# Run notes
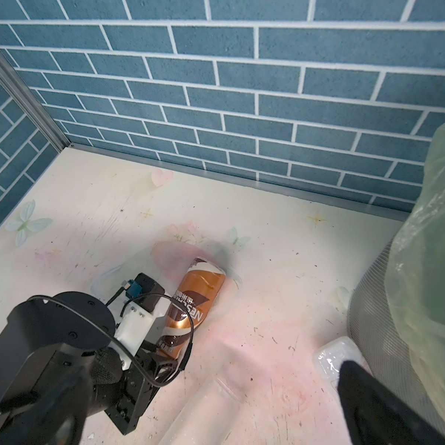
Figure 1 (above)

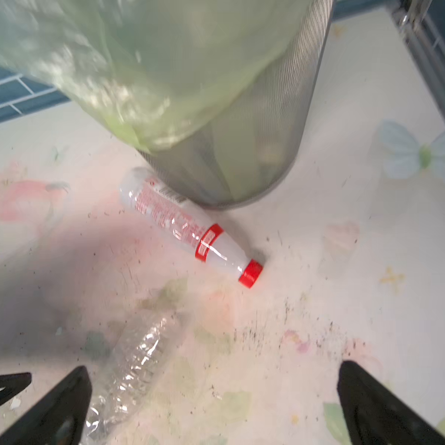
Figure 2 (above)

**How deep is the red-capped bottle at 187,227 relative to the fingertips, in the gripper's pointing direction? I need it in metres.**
In the gripper's forward direction, the gap from the tips to the red-capped bottle at 187,227 measures 0.204 meters.

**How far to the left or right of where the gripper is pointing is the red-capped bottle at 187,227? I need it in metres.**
For the fingers to line up with the red-capped bottle at 187,227, the hand should shift 0.025 meters left.

